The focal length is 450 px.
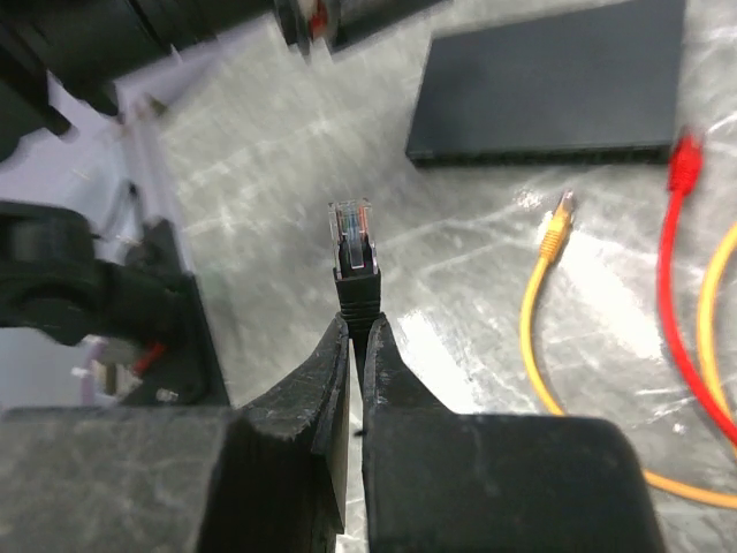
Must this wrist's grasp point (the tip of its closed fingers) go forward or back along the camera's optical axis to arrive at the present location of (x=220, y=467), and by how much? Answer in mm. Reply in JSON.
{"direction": "back", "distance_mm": 115}

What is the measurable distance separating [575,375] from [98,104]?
0.285m

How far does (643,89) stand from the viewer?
0.247 meters

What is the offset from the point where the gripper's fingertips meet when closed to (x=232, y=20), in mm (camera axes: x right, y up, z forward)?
(-63, 138, 62)

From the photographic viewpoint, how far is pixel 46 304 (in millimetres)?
300

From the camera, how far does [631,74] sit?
25.2 cm

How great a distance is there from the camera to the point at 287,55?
1.474ft

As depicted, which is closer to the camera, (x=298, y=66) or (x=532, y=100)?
(x=532, y=100)

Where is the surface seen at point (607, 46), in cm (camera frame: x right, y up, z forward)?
(13.5, 13.4, 26.4)

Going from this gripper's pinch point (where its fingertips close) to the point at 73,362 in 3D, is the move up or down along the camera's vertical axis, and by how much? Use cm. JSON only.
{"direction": "down", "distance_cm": 7.3}

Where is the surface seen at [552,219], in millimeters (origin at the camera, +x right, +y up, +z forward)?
(102, 32, 263)

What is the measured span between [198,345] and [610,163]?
335mm

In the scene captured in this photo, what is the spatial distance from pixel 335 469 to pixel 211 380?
0.328 metres

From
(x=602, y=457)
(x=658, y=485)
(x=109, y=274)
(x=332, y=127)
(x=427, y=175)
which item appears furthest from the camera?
(x=332, y=127)

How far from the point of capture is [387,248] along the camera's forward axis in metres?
0.327

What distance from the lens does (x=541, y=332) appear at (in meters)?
0.261

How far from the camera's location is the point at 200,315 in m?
0.398

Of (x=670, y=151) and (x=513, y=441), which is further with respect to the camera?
(x=670, y=151)

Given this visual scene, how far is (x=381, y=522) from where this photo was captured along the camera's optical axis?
3.0 centimetres

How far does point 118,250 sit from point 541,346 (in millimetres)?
446

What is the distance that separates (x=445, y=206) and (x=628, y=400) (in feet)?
0.530

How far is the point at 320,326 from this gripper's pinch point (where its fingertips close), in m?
0.191

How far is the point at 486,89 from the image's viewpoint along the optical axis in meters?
0.296

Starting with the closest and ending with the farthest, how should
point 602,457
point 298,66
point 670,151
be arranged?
point 602,457, point 670,151, point 298,66

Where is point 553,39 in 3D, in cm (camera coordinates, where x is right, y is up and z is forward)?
(11.1, 14.7, 28.2)

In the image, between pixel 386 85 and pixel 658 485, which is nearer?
pixel 658 485
